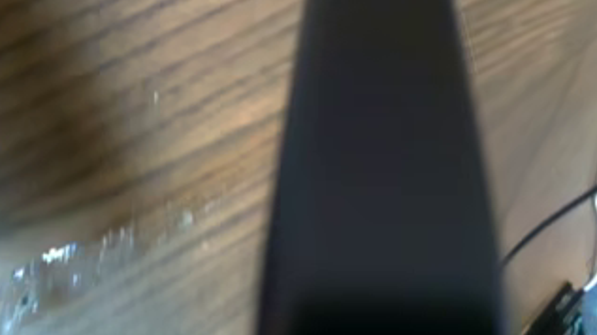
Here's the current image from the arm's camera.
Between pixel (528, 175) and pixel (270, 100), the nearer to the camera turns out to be pixel (270, 100).
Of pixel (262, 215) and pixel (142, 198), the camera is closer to pixel (142, 198).
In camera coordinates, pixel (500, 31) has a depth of 28.5 centimetres.
